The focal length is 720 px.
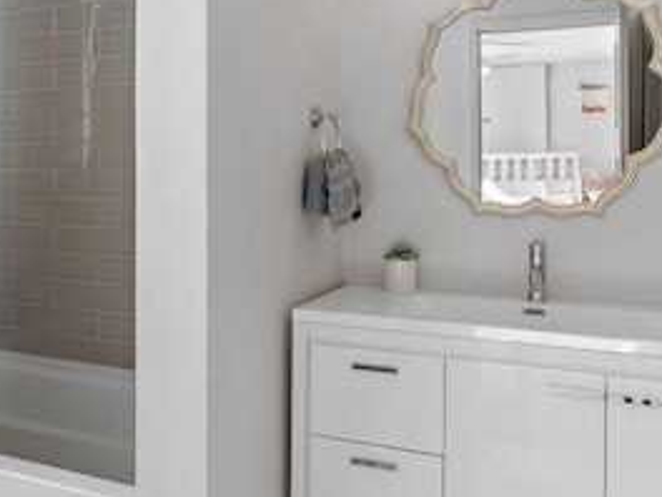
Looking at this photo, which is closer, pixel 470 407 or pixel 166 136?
pixel 166 136

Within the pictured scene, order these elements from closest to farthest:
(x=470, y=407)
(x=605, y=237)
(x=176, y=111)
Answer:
1. (x=176, y=111)
2. (x=470, y=407)
3. (x=605, y=237)

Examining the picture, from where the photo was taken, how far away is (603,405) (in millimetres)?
1682

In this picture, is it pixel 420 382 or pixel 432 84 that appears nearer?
pixel 420 382

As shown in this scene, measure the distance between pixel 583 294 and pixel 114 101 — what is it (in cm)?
177

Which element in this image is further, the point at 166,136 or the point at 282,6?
the point at 282,6

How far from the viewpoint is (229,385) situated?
1618mm

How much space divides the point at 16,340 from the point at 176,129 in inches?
74.1

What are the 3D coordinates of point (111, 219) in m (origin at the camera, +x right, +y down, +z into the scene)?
(-0.87, -0.12, 2.74)

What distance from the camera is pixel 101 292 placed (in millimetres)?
2785

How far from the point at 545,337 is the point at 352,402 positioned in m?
0.48

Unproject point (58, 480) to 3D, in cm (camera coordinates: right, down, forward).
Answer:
(-69, 58, 176)

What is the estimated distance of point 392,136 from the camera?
229cm

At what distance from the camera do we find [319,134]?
2174mm

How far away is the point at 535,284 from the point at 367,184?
0.57 meters

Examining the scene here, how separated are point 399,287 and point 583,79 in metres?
0.78

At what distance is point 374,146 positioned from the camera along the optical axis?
2303mm

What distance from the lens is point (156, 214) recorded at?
4.99 feet

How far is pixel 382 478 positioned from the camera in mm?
1843

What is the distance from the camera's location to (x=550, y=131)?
2172 mm

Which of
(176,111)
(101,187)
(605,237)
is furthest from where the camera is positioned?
(101,187)

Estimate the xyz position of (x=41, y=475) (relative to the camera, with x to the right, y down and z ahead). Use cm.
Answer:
(-74, 57, 178)

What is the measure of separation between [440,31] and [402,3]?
0.15m
